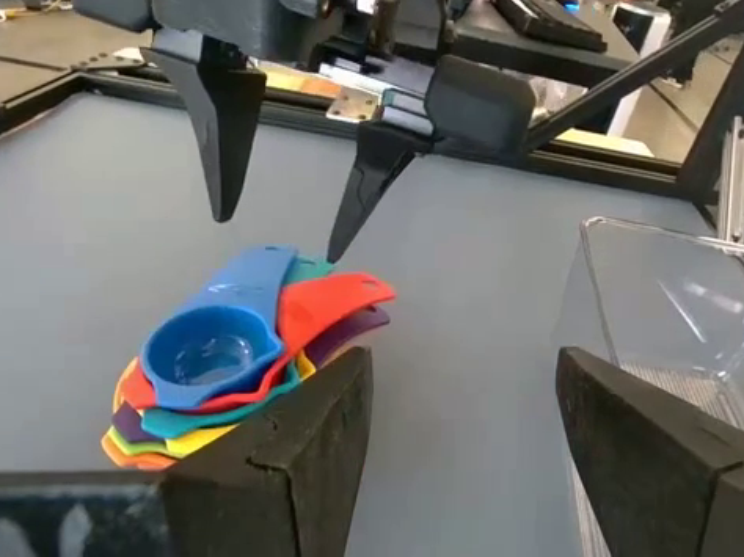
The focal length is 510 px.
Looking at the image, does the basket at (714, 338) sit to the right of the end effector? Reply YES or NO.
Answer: YES
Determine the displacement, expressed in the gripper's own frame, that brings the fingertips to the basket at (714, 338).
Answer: right: 7.5 inches, then down: 4.0 inches, then forward: 8.6 inches
